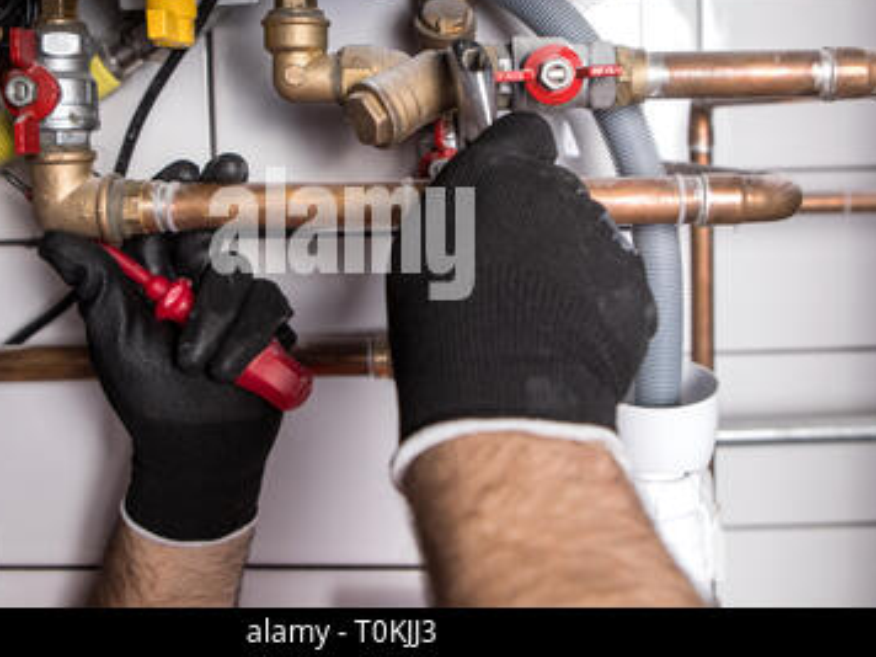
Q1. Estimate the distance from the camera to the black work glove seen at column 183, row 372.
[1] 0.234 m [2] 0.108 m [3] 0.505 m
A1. [3] 0.505 m

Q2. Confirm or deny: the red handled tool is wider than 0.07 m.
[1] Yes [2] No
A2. [2] No

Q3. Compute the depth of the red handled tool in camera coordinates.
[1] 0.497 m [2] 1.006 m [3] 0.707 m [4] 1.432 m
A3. [1] 0.497 m

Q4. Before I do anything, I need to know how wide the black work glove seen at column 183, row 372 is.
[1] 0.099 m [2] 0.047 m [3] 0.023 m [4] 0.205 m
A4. [1] 0.099 m

